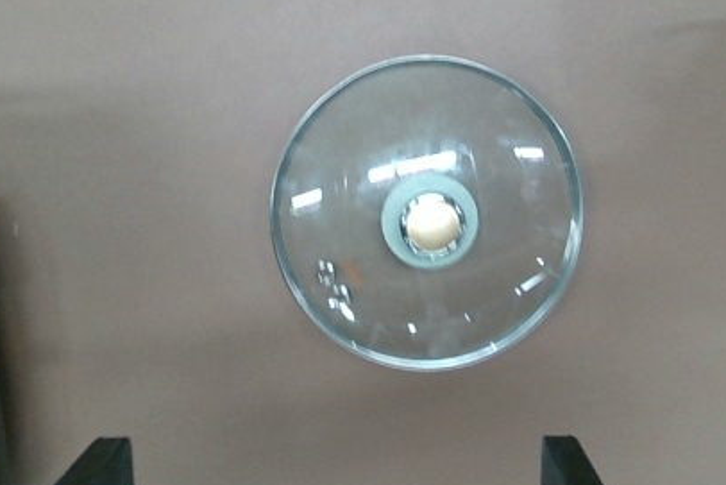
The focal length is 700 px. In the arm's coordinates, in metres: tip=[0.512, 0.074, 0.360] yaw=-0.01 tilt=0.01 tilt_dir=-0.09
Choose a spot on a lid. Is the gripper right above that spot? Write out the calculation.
Lid: pixel (426, 204)
Going straight down, the gripper lands at: (364, 228)
Error right in the picture: about 0.046 m
Error up in the picture: about 0.021 m
Picture right, in the arm's axes = (cos(yaw), sin(yaw)) = (cos(-0.01), sin(-0.01)) = (1.000, -0.010)
Picture up, in the arm's axes = (-sin(yaw), cos(yaw)) = (0.010, 1.000)
Move = error right * picture right + error up * picture up = 0.046 * (1.000, -0.010) + 0.021 * (0.010, 1.000) = (0.046, 0.021) m
New position = tip + move = (0.512, 0.074) + (0.046, 0.021) = (0.558, 0.095) m
Length of the move = sqrt(0.046^2 + 0.021^2) = 0.051 m
Lined up (within 0.02 m)? 0.051 >= 0.02, so no
